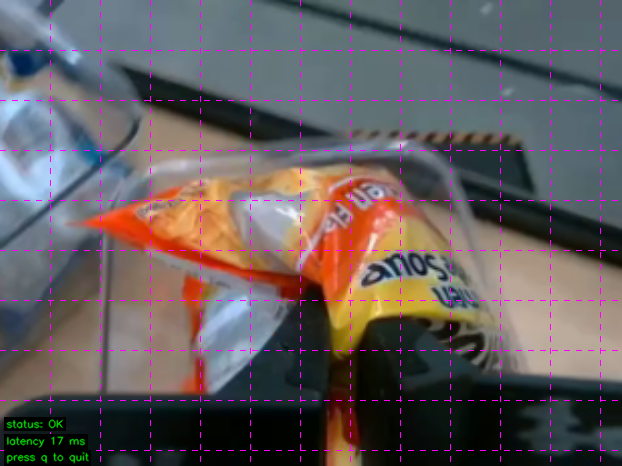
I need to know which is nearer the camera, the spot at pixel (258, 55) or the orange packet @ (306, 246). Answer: The orange packet @ (306, 246).
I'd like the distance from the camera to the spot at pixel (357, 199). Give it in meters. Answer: 0.105 metres.
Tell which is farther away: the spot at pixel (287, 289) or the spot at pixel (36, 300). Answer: The spot at pixel (36, 300).
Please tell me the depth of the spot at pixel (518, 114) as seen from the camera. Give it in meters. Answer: 1.439 metres.
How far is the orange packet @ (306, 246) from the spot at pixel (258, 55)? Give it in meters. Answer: 1.473 metres.
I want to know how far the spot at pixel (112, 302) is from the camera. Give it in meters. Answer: 0.258 metres.
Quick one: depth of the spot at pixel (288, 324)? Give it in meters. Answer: 0.079 metres.
